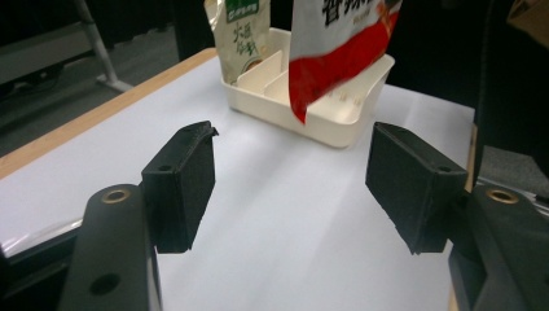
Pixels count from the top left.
- For this image, determine the depth of the white tray at <337, 122>. A rough figure will do.
- 36 centimetres
- How far from the camera would you say the surface at <399, 266> is? A rough figure will do.
- 28 centimetres
- camera to the surface at <163, 39> distance pls
A rough figure will do.
- 233 centimetres
- How far off is the white sheet at <290, 246> from whoever took this picture? A rough figure will do.
- 29 centimetres
- farther from camera: the surface at <130, 49> or the surface at <190, 274>?
- The surface at <130, 49>
- What is the direct line distance between the white sheet at <290, 246> and the white tray at <337, 122>? A rough figure will do.
- 17 centimetres
- need distance the surface at <121, 18> to the surface at <163, 39>
A rough figure will do.
- 33 centimetres
